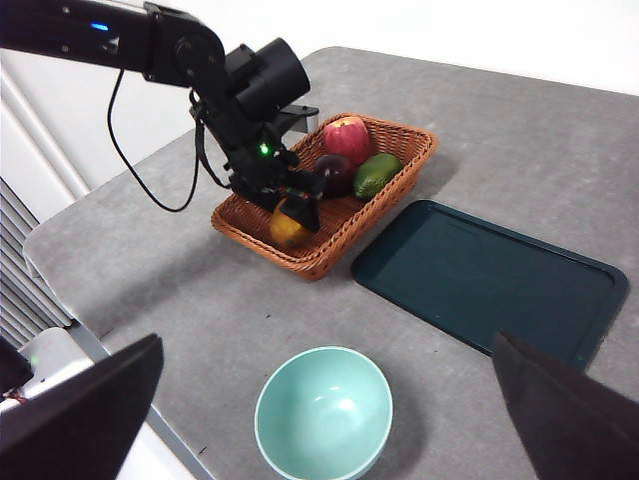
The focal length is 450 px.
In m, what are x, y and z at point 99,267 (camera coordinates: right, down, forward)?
(-0.333, 0.042, 0.661)

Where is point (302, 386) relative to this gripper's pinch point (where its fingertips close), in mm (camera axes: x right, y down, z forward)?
(-25, 112, 308)

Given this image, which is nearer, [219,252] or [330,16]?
[219,252]

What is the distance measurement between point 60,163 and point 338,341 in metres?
1.19

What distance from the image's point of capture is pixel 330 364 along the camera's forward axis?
42.9cm

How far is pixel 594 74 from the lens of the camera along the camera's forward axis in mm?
724

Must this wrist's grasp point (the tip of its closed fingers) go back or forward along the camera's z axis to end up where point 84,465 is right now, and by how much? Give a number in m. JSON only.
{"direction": "back", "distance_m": 0.033}

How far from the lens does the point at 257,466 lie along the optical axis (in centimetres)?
42.1

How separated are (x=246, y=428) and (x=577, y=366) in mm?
320

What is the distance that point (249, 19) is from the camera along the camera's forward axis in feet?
3.76

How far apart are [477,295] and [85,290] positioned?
0.52 meters

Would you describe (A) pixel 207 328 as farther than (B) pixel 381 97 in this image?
No

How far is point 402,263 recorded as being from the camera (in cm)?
54.8

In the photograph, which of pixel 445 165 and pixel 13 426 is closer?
pixel 13 426

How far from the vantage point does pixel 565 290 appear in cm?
47.8

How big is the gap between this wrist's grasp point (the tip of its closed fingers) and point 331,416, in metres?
0.33

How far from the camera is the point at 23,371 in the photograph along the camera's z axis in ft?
1.74

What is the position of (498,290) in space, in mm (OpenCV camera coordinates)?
(187, 57, 494)

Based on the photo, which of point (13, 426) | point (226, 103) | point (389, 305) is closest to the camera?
point (13, 426)

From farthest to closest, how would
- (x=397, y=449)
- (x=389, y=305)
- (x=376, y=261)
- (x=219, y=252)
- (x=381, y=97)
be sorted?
1. (x=381, y=97)
2. (x=219, y=252)
3. (x=376, y=261)
4. (x=389, y=305)
5. (x=397, y=449)

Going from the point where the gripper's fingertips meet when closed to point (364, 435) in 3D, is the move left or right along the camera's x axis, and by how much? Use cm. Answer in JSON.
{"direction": "right", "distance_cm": 3.2}

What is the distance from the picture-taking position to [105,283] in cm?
63.4

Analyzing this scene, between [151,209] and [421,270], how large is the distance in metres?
0.46

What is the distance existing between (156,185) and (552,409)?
2.572 feet

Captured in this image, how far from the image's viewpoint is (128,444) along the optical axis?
106mm

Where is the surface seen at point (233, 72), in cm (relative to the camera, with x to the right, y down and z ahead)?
(-9.3, -16.4, 44.5)

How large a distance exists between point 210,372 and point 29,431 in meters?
0.44
